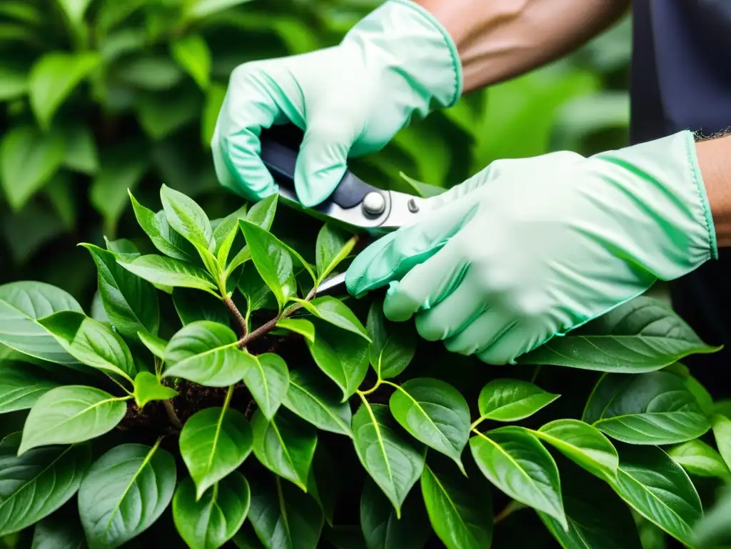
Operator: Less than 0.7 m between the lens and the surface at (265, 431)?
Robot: Yes.
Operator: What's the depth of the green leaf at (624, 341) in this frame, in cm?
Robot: Approximately 52.4 cm.
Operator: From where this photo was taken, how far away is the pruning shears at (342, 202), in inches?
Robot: Approximately 22.0 in.
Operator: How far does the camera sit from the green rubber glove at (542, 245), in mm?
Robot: Approximately 507 mm.
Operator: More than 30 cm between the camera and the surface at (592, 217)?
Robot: Yes.
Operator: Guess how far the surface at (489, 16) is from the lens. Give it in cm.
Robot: Approximately 67.4 cm.
